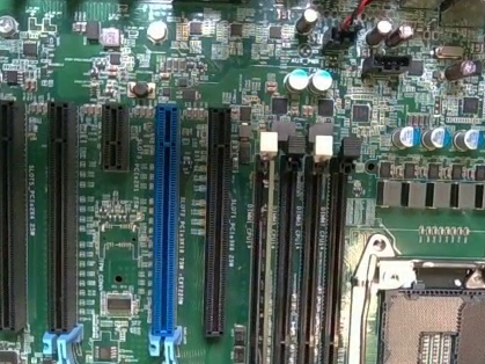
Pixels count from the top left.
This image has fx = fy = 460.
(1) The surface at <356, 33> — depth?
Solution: The camera is 17.6 cm from the surface at <356, 33>.
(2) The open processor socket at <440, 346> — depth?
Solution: The camera is 19.5 cm from the open processor socket at <440, 346>.
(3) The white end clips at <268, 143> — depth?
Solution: The camera is 17.2 cm from the white end clips at <268, 143>.
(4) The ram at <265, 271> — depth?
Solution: The camera is 18.7 cm from the ram at <265, 271>.
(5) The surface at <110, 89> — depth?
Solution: The camera is 18.5 cm from the surface at <110, 89>.
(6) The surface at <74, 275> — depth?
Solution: The camera is 18.4 cm from the surface at <74, 275>.
